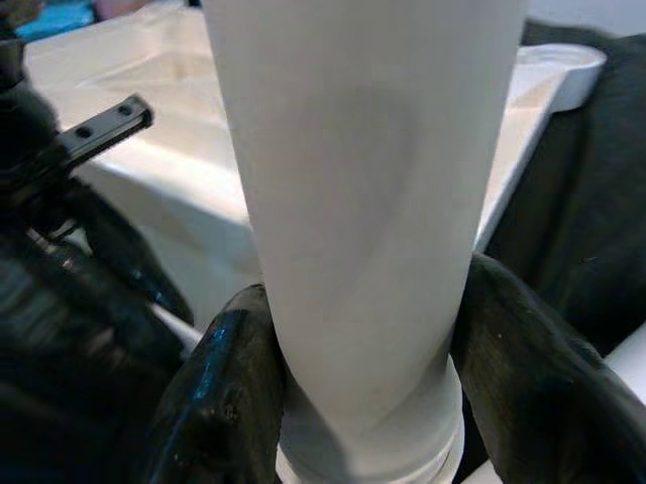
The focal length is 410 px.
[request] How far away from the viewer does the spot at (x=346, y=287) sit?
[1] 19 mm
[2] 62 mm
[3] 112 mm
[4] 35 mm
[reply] 2
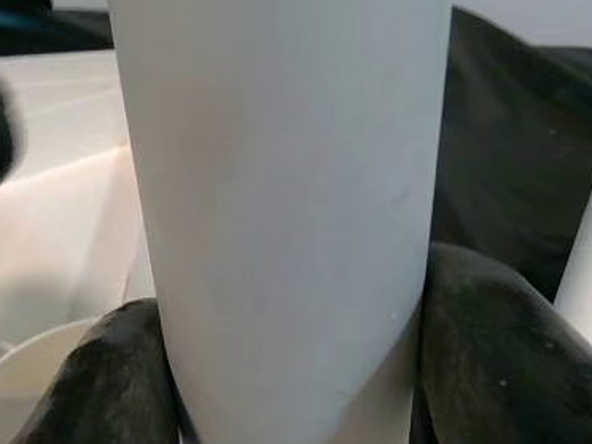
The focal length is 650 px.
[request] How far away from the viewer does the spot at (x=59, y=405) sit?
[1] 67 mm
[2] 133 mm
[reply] 1
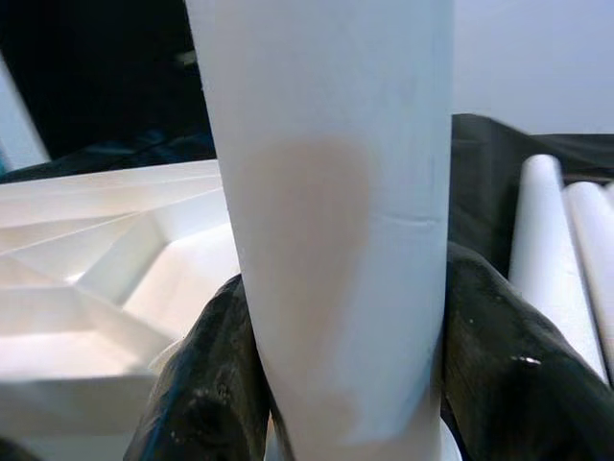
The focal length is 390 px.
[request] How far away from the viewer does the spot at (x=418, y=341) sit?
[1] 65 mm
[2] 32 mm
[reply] 1
